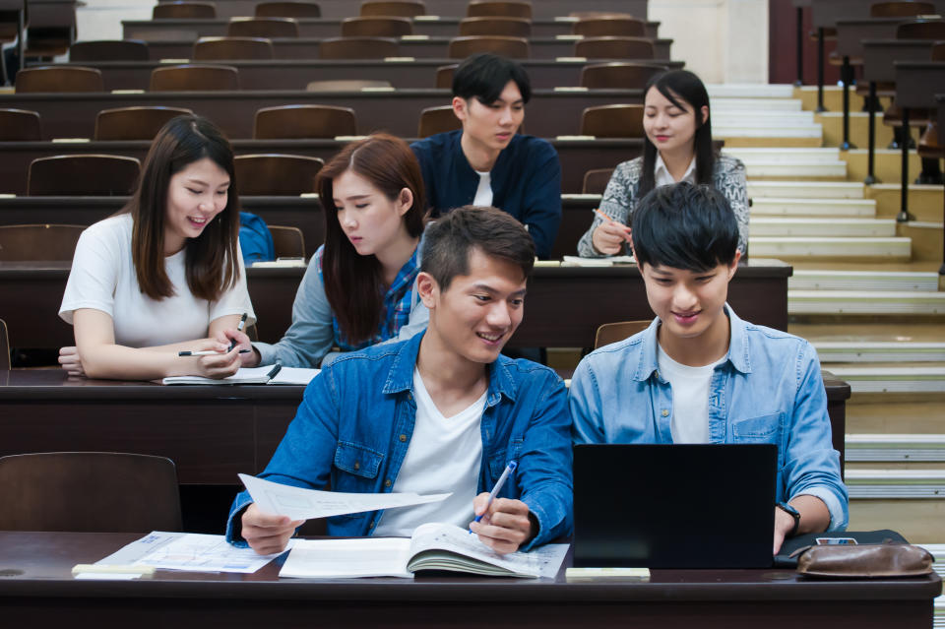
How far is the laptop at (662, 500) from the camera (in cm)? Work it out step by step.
Opposite edges: (573, 506), (776, 506)
Real size ≈ 37.1 cm
Size in pixels = 776 − 573 = 203 px
Focal length ≈ 2490 px
Depth = focal length × real size ÷ size in pixels = 2490 × 37.1 ÷ 203 = 455.1 cm
